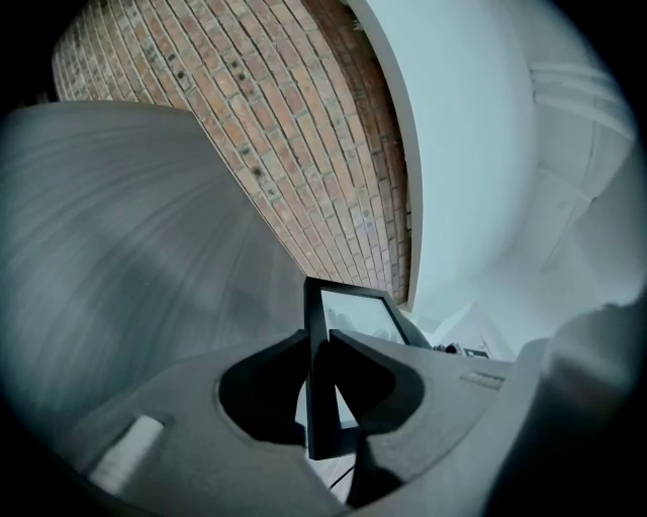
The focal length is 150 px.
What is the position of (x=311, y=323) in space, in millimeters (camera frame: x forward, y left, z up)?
(125, 8, -59)

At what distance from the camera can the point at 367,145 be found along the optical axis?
545 millimetres

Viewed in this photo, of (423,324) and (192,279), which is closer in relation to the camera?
(192,279)

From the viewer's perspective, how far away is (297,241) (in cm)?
77.3

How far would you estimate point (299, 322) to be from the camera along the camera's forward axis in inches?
22.38

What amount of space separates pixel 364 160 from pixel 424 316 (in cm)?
148.1

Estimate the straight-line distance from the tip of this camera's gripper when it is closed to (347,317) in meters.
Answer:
0.037

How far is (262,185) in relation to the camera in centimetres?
57.0

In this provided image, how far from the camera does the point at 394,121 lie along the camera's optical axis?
0.486 meters

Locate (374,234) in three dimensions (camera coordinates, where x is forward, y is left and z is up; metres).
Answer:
(0.845, -0.305, 0.122)

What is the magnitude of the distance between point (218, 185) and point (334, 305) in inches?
19.76

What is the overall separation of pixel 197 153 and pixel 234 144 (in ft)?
0.552

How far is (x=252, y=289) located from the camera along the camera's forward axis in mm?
386

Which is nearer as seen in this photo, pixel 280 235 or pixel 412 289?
pixel 280 235

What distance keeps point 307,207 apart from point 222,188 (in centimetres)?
35.9

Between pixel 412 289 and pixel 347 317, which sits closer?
pixel 347 317

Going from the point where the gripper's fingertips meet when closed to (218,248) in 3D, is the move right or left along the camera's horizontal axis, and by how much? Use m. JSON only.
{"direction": "left", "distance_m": 0.250}

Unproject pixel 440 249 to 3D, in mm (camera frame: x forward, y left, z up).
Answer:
(825, -753, 38)

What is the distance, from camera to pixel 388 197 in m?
0.713

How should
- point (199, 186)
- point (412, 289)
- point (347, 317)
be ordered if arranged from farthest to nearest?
1. point (412, 289)
2. point (199, 186)
3. point (347, 317)

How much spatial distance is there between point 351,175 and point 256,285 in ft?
1.893

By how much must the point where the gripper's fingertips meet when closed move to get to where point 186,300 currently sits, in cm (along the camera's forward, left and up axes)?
(8.5, 22.6, -1.9)

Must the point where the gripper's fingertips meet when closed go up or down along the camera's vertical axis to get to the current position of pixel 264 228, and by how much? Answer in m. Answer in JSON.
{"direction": "up", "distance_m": 0.170}

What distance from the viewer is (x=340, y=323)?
5.32 inches

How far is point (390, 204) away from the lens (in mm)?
739

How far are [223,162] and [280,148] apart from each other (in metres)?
0.226

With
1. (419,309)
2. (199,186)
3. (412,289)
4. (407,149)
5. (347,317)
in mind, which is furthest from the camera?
(419,309)
